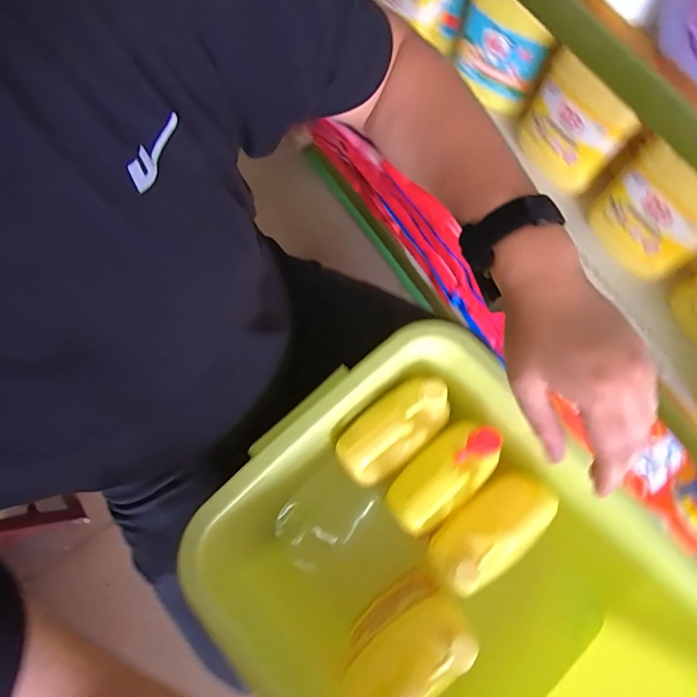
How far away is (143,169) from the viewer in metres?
0.219

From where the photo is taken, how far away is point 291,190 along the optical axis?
1295 millimetres

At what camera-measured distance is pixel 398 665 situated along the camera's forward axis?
44.4 cm

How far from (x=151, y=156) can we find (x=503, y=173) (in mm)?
223

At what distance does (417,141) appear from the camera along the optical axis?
1.109ft

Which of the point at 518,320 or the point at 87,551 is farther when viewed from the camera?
the point at 87,551

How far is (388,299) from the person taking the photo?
26.14 inches

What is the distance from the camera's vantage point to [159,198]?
9.30 inches

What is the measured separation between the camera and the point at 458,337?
468mm

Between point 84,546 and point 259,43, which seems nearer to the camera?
point 259,43

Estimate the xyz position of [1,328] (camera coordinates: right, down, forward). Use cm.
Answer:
(-16.7, -1.0, 21.2)

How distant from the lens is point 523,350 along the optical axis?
290 mm

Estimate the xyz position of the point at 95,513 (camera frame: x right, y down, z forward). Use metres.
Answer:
(-0.655, 0.427, 1.145)

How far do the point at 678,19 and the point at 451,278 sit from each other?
63.8 cm

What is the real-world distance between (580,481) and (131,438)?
441 millimetres

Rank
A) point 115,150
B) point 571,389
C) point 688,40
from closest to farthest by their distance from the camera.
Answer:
point 115,150
point 571,389
point 688,40

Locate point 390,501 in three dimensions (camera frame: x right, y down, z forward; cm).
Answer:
(4.6, 16.9, 48.9)

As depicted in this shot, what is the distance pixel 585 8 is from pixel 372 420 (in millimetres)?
473

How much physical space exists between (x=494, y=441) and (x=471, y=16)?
66.3 centimetres

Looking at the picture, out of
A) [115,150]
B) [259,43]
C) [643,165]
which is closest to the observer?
[115,150]

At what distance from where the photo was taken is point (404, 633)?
1.578ft

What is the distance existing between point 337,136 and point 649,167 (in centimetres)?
68.0

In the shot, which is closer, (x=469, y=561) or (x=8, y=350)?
(x=8, y=350)
